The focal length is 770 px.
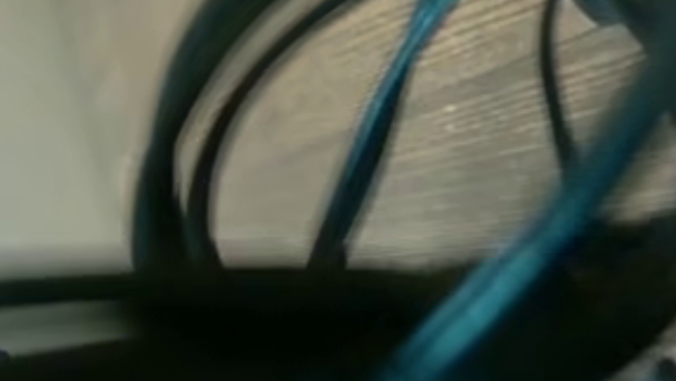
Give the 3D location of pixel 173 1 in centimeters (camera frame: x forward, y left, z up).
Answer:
(68.8, 15.0, 17.3)

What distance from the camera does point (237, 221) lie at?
0.692m

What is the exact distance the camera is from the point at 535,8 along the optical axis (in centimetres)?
34.0

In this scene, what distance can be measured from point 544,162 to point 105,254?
2.410ft

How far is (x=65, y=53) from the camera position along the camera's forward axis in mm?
985

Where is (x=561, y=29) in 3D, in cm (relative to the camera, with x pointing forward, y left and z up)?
(33.1, -9.8, 7.1)

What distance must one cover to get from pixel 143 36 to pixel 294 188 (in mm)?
298

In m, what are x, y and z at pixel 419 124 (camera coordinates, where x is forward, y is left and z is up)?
(0.434, -0.046, 0.038)

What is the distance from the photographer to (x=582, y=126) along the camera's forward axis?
0.338 m

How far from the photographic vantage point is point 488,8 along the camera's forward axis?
1.194 ft

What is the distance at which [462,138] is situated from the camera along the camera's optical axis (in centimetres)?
40.8

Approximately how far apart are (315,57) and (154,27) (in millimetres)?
292

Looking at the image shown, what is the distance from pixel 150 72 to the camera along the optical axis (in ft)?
2.570

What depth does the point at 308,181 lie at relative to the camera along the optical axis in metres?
0.560

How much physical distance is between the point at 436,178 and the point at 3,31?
0.722 metres

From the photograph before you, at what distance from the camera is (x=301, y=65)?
527 mm
